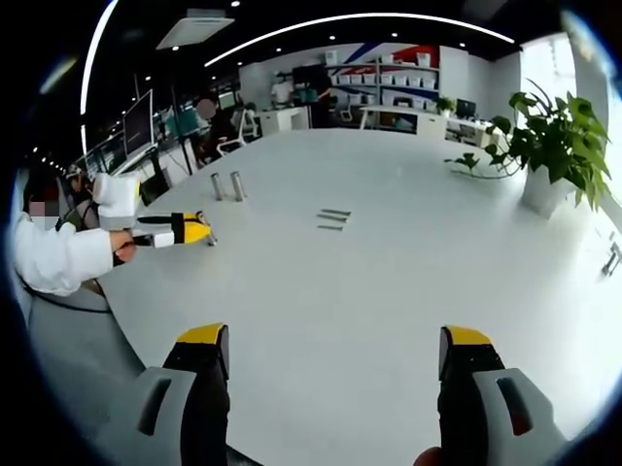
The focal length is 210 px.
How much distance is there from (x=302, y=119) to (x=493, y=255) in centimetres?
417.1

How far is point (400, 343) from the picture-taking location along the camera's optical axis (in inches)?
6.75

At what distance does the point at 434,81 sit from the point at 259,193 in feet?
18.439

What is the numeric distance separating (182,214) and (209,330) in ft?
0.865

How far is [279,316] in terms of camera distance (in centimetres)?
20.7

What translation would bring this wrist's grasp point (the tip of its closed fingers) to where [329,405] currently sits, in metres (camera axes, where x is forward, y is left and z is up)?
(0.006, -0.001, -0.082)

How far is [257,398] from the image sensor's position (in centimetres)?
13.6

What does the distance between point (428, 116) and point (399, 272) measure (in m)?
2.933

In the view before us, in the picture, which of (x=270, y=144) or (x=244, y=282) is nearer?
(x=244, y=282)

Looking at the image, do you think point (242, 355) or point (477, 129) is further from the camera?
point (477, 129)

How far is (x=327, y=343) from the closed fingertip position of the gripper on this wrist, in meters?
0.069

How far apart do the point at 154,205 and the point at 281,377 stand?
26.26 inches

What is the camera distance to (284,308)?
0.215 meters

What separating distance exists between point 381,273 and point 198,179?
2.216ft

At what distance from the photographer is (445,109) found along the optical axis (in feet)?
7.608

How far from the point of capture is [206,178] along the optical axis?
0.594 m

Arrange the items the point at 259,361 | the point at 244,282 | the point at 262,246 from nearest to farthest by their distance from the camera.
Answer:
the point at 259,361, the point at 244,282, the point at 262,246

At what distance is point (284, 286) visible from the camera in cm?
23.9

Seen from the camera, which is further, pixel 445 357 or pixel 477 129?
pixel 477 129

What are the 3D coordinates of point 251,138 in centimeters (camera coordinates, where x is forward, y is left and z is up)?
(332.4, 134.4, 182.9)

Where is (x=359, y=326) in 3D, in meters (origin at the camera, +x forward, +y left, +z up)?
(0.192, -0.036, -0.091)

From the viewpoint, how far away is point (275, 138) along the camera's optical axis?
3.163 ft

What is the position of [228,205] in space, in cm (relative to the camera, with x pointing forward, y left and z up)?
(41.7, 21.0, 7.0)

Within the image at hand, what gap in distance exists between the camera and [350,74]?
4166mm

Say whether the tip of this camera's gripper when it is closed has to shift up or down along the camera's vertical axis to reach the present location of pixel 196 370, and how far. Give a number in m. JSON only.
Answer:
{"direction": "up", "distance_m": 0.018}

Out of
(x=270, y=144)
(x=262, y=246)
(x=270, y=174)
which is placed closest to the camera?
(x=262, y=246)

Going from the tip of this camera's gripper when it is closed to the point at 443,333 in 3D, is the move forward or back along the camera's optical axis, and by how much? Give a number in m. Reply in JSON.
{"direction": "back", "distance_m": 0.050}
